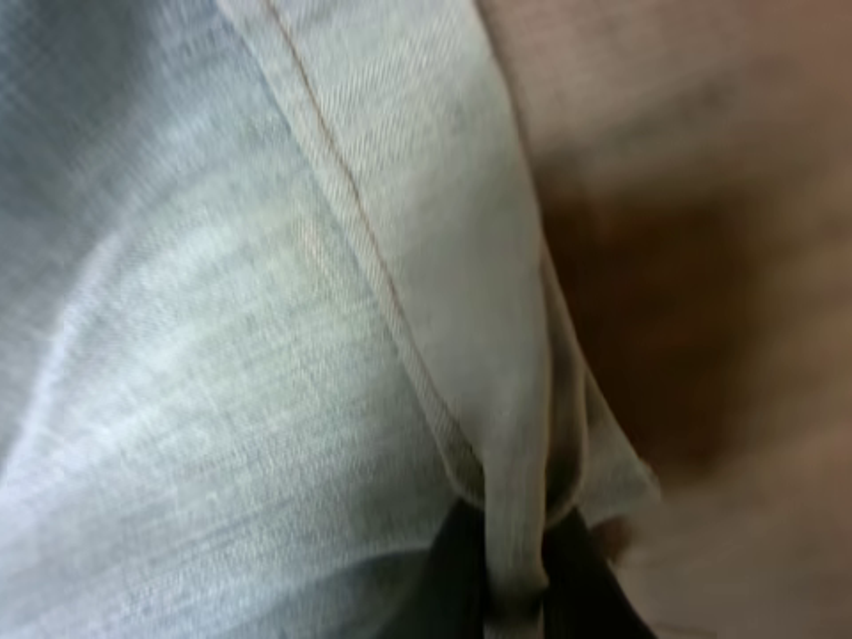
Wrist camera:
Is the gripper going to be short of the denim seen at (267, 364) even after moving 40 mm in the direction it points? no
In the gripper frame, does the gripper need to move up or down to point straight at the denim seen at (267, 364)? Move the gripper up.
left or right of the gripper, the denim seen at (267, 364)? Going by the photo, left.
